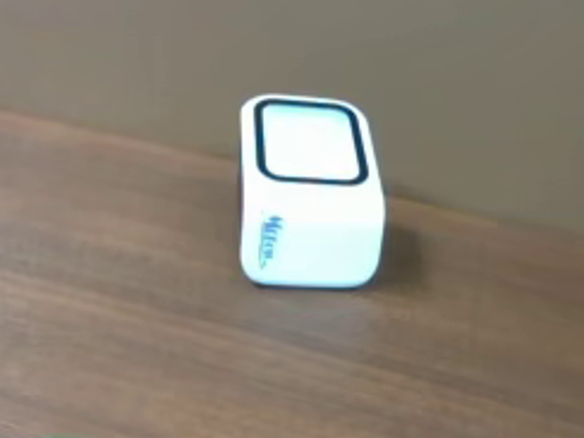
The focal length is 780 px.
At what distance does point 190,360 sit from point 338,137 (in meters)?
0.188

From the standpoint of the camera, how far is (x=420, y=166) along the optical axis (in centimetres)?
62.2

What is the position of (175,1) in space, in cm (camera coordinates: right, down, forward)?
(-9.2, -17.4, 62.4)

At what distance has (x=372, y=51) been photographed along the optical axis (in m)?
0.594

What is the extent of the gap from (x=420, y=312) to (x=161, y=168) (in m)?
0.258

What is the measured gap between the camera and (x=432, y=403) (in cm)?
40.4

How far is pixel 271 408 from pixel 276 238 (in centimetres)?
12.1

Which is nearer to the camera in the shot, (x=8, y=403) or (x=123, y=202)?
(x=8, y=403)

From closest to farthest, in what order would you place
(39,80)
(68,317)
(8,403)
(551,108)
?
(8,403), (68,317), (551,108), (39,80)

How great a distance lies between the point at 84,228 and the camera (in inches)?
20.90

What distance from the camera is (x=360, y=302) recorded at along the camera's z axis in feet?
1.594

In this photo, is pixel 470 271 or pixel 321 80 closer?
pixel 470 271

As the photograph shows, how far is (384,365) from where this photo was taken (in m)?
0.429

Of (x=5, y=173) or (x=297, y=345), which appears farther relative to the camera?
(x=5, y=173)

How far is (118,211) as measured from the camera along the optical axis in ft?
1.828

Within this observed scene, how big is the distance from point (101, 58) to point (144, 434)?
1.292 ft

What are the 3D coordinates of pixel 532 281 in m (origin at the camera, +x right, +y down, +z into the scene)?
(0.168, 0.043, 0.531)

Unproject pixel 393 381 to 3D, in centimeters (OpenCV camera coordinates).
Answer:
(5.5, 8.8, 41.7)

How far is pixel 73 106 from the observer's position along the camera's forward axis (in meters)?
0.694

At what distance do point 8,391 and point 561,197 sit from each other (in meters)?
0.423

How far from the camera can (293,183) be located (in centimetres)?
48.6

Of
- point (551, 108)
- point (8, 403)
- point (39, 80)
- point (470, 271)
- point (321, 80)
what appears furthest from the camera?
point (39, 80)

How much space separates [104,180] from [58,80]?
0.140 m
